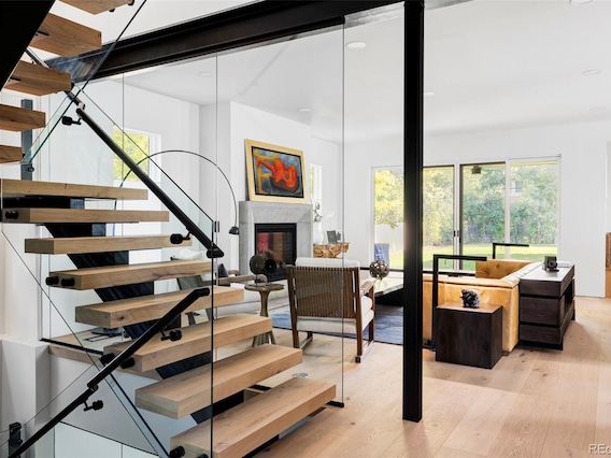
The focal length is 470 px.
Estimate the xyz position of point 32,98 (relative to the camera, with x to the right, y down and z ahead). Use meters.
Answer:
(-2.41, -1.16, 4.23)

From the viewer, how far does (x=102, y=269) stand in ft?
9.20

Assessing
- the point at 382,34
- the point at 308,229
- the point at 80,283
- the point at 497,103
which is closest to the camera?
the point at 80,283

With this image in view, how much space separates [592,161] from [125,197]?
706 centimetres

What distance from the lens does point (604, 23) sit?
3593mm

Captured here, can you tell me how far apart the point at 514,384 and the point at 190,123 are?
3214 mm

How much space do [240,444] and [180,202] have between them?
50.3 inches

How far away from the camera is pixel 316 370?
321 cm

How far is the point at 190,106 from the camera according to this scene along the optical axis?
3.85 m

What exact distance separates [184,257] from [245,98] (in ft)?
4.55

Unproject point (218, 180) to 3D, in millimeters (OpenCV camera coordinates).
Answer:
(-673, -381, 3695)

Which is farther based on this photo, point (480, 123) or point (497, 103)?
point (480, 123)

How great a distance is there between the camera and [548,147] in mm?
7604

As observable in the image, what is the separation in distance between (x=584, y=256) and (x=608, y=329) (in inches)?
101

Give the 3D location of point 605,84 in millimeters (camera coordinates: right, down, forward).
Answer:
(3356, -1621, 5236)

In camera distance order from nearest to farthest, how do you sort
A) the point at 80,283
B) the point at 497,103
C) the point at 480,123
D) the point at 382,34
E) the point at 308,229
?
the point at 80,283, the point at 308,229, the point at 382,34, the point at 497,103, the point at 480,123

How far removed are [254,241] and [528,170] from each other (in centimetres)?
613

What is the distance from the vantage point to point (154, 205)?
2841mm

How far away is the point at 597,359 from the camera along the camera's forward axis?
4.01m

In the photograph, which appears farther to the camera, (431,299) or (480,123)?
(480,123)

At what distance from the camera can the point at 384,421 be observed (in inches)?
112

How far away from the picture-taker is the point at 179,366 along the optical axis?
291 cm

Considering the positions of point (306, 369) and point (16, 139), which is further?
point (16, 139)
